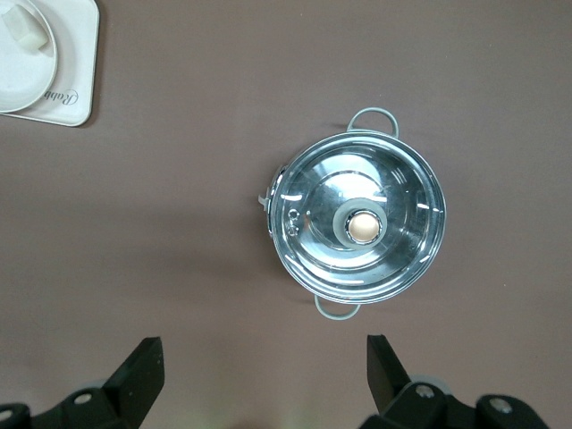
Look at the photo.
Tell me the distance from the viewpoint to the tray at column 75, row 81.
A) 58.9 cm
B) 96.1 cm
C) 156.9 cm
A)
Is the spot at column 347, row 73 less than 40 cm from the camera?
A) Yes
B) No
B)
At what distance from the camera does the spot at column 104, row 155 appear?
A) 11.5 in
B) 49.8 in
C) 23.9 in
C)
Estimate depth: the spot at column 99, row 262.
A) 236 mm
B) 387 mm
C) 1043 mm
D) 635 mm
D)
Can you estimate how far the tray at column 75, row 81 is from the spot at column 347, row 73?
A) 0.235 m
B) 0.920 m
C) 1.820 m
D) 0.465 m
D)
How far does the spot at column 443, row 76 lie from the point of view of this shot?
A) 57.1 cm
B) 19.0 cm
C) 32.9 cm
A)
